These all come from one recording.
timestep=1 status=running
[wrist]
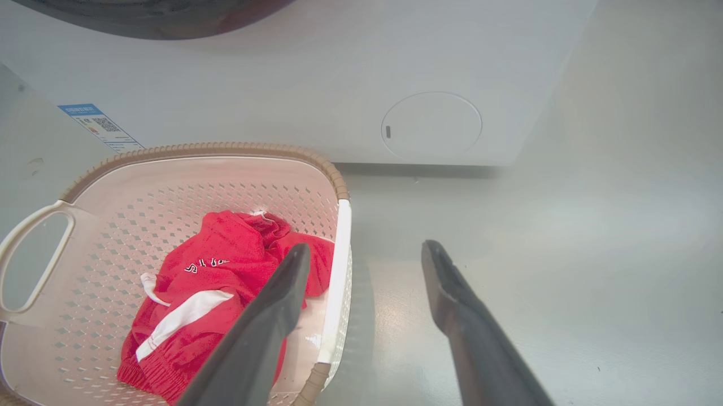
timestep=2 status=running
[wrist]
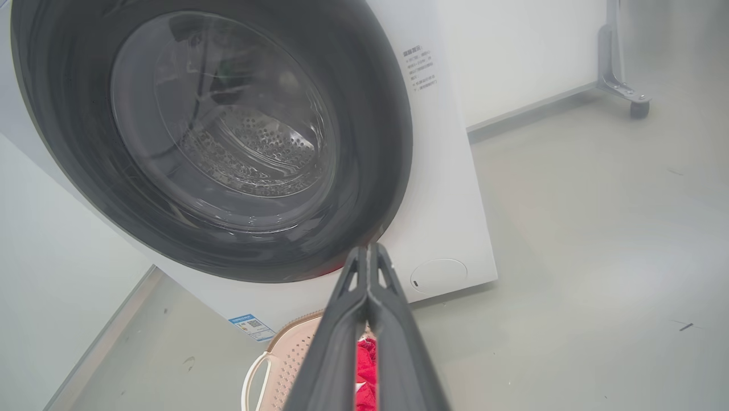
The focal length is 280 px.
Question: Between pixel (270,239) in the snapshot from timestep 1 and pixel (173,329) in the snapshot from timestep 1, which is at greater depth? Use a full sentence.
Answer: In terms of distance to the camera, between pixel (270,239) in the snapshot from timestep 1 and pixel (173,329) in the snapshot from timestep 1 the larger belongs to pixel (270,239) in the snapshot from timestep 1.

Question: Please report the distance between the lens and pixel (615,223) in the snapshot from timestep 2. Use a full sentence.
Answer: The distance between the lens and pixel (615,223) in the snapshot from timestep 2 is 501 millimeters.

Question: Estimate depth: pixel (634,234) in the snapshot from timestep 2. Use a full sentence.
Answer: The depth at pixel (634,234) in the snapshot from timestep 2 is 471 millimeters.

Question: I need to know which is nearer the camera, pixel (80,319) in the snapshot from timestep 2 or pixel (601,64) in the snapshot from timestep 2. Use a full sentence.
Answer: Of pixel (601,64) in the snapshot from timestep 2 and pixel (80,319) in the snapshot from timestep 2, the one nearer the lens is pixel (601,64) in the snapshot from timestep 2.

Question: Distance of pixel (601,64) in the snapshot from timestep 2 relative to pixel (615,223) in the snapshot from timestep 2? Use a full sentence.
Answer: From pixel (615,223) in the snapshot from timestep 2 to pixel (601,64) in the snapshot from timestep 2 it is 535 millimeters.

